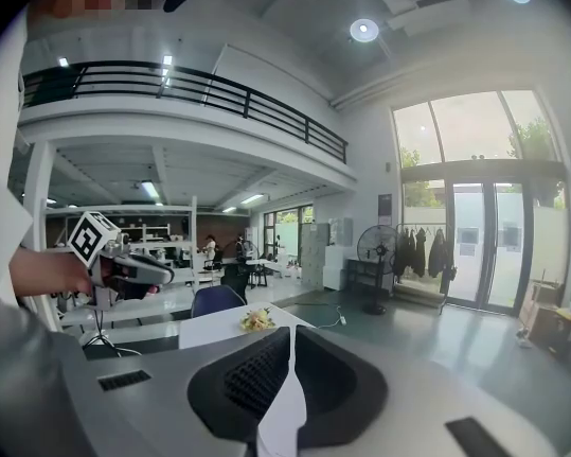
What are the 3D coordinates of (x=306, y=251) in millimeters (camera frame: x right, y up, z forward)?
(594, -654, 4408)

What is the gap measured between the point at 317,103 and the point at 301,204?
121.08 inches

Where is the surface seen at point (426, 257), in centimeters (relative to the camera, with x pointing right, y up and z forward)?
(264.2, -47.0, 234.0)

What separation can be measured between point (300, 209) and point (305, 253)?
1.860m

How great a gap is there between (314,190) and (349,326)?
378.1 centimetres

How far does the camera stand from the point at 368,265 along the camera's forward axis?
3.253 meters

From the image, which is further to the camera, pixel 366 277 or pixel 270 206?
pixel 270 206

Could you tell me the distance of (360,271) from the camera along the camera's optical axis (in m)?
3.382

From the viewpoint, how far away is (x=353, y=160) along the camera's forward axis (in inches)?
150.79

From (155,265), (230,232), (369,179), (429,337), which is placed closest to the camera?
(155,265)

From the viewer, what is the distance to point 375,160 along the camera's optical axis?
3.358 m

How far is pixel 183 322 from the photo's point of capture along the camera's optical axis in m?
0.797

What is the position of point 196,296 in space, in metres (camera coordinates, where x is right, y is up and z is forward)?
(-0.731, -0.532, 1.134)

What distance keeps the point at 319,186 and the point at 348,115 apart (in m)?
2.262

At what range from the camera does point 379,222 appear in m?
3.235

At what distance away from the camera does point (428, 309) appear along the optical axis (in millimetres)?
2089

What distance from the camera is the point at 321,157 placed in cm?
297.5

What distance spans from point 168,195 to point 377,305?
254.91 inches

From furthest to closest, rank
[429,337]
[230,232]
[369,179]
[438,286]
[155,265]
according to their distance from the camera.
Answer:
[230,232]
[369,179]
[438,286]
[429,337]
[155,265]

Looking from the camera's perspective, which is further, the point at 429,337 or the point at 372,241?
the point at 372,241

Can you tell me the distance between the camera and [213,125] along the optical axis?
1910mm

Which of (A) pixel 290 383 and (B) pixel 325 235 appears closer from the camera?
(A) pixel 290 383

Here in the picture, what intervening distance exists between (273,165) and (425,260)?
126.21 inches
